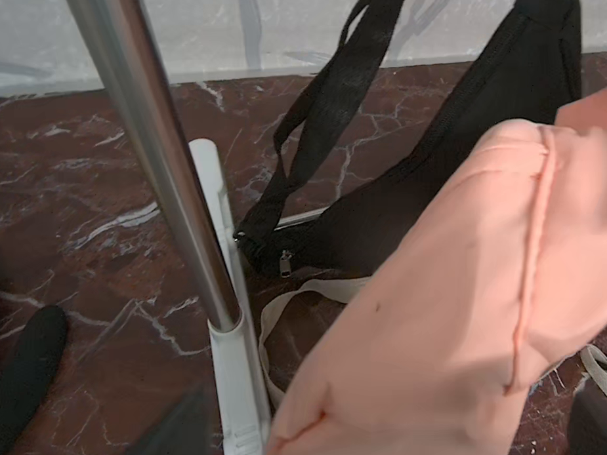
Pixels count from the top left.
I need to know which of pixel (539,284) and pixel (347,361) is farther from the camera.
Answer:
Pixel (347,361)
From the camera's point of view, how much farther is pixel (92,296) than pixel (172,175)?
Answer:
219 mm
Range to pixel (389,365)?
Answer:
130 mm
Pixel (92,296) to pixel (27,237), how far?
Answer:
92 mm
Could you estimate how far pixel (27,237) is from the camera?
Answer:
470 mm
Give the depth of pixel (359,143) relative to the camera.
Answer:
527 mm
